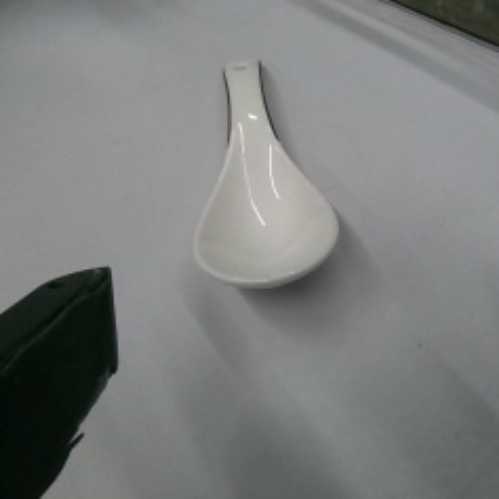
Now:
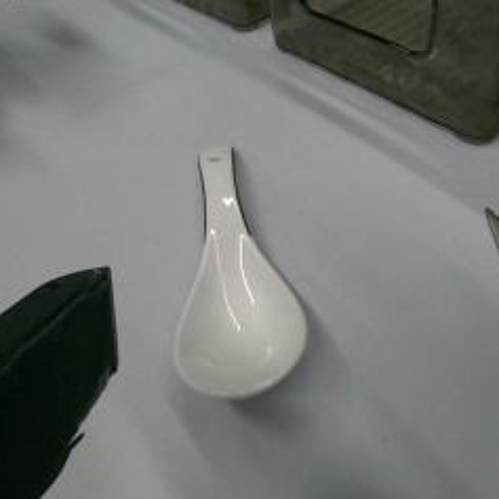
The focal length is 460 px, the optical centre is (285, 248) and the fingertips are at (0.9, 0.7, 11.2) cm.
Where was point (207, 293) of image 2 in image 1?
[230, 191]
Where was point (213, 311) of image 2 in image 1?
[236, 206]
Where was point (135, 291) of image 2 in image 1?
[153, 198]
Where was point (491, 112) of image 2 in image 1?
out of view
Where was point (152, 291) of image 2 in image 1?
[171, 195]
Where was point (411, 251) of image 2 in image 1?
[451, 162]
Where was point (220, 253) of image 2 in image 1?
[245, 154]
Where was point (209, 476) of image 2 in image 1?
[226, 372]
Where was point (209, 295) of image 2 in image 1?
[233, 193]
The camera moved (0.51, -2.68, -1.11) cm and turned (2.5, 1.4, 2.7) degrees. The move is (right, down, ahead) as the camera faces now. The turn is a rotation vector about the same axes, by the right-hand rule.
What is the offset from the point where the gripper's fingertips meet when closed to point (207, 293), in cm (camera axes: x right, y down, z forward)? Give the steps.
In image 1: (230, 191)
Lens distortion: small
With the camera's turn undone = (230, 191) rotated by (-2.5, -1.4, -2.7) degrees = (217, 214)
Shift in y = 214 − 293 = -79 px
Pixels from centre = 214 − 248 = -34 px
Depth = (focal length × move down − pixels from centre × move ahead) / shift = (460 × (-2.68) − (-34) × (-1.11)) / (-79) = (-1232.8 − 37.74) / (-79) = -1270.54 / (-79) = 16.1 cm
Right of the camera = (x − centre x) × depth / focal length = (207 − 285) × 16.1 / 460 = -2.7 cm
Down from the camera = (y − centre y) × depth / focal length = (293 − 248) × 16.1 / 460 = 1.6 cm
From the fingertips = (right, down, depth) − fingertips = (-2.7, 1.6, 16.1) − (0.9, 0.7, 11.2) = (-3.6, 0.9, 4.9) cm
Between the fingers? no
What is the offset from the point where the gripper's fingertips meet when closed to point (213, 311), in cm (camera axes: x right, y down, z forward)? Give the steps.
In image 1: (236, 206)
Lens distortion: small
With the camera's turn undone = (236, 206) rotated by (-2.5, -1.4, -2.7) degrees = (223, 229)
Shift in y = 229 − 311 = -82 px
Pixels from centre = 229 − 248 = -19 px
Depth = (focal length × move down − pixels from centre × move ahead) / shift = (460 × (-2.68) − (-19) × (-1.11)) / (-82) = (-1232.8 − 21.09) / (-82) = -1253.89 / (-82) = 15.3 cm
Right of the camera = (x − centre x) × depth / focal length = (213 − 285) × 15.3 / 460 = -2.4 cm
Down from the camera = (y − centre y) × depth / focal length = (311 − 248) × 15.3 / 460 = 2.1 cm
From the fingertips = (right, down, depth) − fingertips = (-2.4, 2.1, 15.3) − (0.9, 0.7, 11.2) = (-3.3, 1.4, 4.1) cm
Between the fingers? no
